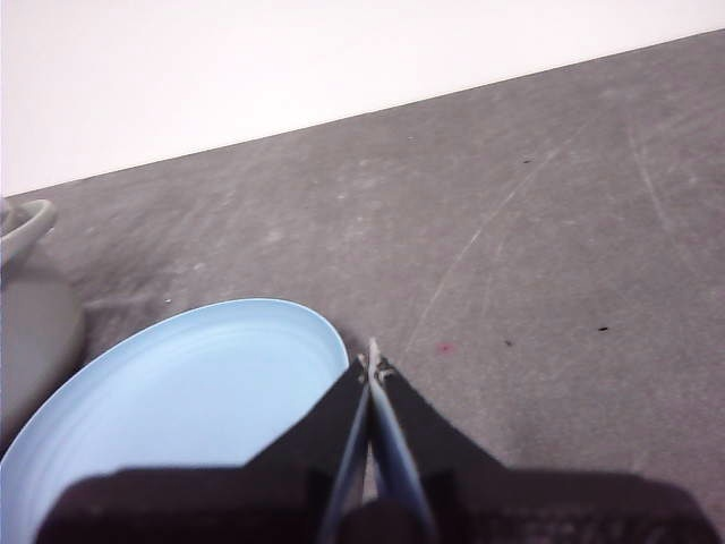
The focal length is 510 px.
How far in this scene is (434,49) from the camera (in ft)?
2.300

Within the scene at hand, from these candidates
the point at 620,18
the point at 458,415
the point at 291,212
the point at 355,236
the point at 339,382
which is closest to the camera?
the point at 339,382

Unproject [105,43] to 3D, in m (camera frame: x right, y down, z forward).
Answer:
(-0.375, -0.320, 0.724)

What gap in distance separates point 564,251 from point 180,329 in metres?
0.273

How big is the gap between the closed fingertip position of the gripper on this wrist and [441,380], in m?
0.162

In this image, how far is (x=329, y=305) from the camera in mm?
374

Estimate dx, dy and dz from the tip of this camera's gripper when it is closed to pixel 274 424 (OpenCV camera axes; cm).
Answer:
(-5.3, 5.9, 14.8)

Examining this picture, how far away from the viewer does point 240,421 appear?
29.1 cm

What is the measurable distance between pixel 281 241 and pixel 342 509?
1.325ft

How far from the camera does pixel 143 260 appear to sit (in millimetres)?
516

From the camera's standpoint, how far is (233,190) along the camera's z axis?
62.0cm

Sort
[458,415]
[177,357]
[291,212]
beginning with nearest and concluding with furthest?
[458,415]
[177,357]
[291,212]

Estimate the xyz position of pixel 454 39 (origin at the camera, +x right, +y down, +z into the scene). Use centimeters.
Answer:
(11.2, -31.2, 69.2)

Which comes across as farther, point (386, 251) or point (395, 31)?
point (395, 31)

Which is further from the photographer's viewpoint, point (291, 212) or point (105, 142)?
point (105, 142)

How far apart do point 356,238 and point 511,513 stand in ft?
1.307

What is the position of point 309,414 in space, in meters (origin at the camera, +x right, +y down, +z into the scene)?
(-0.012, 0.027, 0.096)

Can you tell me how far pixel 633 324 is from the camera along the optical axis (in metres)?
0.285

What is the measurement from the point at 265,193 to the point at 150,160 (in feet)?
1.112

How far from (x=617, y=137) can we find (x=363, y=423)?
1.521 ft

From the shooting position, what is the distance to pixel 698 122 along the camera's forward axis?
1.519 ft

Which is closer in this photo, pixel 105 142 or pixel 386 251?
pixel 386 251

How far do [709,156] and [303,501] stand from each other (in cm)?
46.6

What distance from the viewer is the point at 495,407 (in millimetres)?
263

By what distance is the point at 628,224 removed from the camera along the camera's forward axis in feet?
1.187

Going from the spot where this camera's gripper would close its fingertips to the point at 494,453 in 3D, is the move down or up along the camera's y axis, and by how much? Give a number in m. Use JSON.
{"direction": "down", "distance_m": 0.061}

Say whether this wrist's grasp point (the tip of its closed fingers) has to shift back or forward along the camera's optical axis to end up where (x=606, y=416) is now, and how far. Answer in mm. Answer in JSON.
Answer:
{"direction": "forward", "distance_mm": 109}
